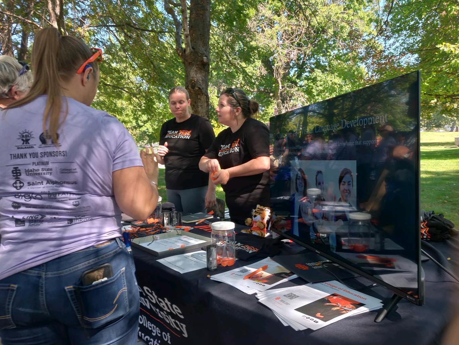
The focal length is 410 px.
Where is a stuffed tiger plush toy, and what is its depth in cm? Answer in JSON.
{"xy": [258, 221], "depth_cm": 170.5}
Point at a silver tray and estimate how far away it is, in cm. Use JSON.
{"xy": [169, 235], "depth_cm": 170.6}
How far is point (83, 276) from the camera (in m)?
0.948
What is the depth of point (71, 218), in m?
0.964
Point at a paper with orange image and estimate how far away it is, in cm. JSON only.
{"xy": [255, 276], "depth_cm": 124.0}
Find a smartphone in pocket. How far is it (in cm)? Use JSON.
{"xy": [96, 274], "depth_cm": 96.3}
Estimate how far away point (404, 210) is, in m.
0.977
